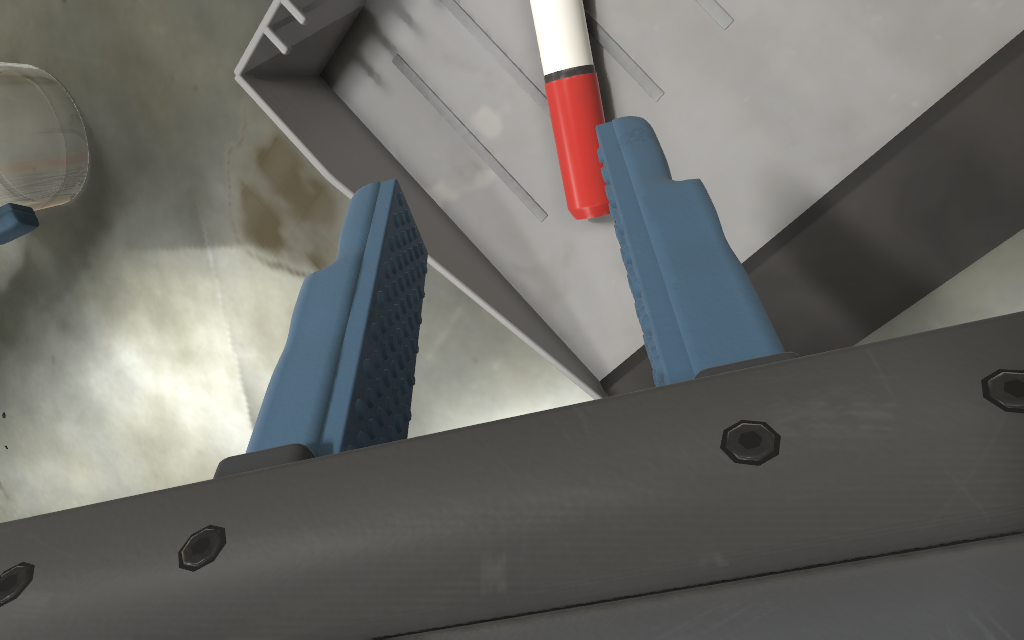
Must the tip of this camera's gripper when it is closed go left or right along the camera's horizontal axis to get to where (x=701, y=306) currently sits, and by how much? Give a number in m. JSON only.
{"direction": "right", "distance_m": 0.025}

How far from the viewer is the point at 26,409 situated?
448 mm

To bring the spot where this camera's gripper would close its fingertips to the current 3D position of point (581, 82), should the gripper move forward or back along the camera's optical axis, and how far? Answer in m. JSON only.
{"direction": "forward", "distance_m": 0.083}

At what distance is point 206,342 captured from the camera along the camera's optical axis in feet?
1.202

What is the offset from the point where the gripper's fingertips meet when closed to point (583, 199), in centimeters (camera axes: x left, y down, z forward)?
(-2.5, -1.4, 9.2)

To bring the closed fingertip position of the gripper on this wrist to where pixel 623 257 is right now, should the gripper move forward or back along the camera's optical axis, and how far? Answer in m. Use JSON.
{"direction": "back", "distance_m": 0.025}

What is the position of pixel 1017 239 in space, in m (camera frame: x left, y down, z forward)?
(-0.153, -0.024, 0.216)

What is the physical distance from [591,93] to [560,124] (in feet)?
0.046

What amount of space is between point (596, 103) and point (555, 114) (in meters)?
0.014

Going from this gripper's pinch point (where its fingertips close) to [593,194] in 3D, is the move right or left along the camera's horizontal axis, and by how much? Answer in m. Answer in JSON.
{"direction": "right", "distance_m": 0.029}

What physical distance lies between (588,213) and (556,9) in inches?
2.60

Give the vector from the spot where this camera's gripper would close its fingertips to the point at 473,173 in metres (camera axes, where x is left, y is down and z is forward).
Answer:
(0.014, -0.030, 0.125)

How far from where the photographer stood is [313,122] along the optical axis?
0.863ft

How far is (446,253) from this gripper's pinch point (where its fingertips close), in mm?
118

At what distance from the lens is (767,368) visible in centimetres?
6.5

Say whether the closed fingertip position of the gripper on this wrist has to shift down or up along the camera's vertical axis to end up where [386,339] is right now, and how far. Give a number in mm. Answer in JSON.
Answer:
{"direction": "down", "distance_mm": 30}

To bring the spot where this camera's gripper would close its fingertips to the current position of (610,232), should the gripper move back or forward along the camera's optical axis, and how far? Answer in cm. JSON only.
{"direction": "forward", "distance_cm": 11.0}

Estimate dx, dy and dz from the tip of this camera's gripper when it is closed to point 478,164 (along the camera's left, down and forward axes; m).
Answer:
(0.012, -0.033, 0.123)

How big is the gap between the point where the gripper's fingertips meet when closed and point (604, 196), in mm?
98

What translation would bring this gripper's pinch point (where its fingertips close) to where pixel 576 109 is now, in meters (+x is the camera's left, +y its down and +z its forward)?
(-0.022, -0.042, 0.085)
